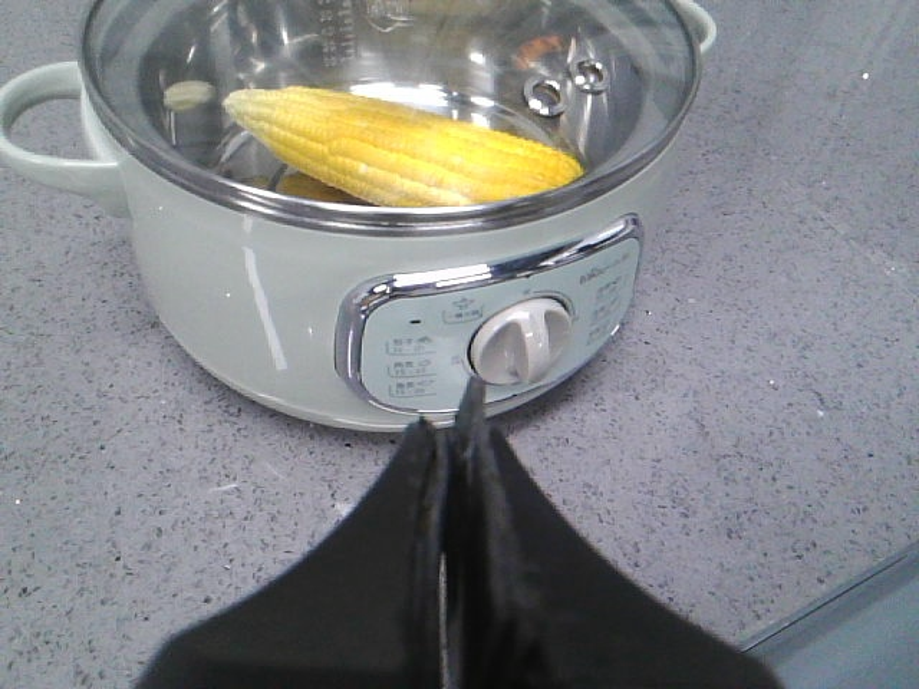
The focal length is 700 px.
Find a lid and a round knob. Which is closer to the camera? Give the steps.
Lid: pixel (589, 78), depth ≈ 32.5 cm
Round knob: pixel (514, 348), depth ≈ 24.6 cm
Depths: 24.6 < 32.5
Answer: round knob
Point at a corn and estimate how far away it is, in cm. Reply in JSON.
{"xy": [391, 154], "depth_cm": 30.5}
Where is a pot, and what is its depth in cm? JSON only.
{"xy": [349, 315], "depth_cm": 23.2}
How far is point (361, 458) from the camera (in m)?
0.306
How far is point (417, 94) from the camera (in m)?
0.397
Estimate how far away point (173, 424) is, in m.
0.314
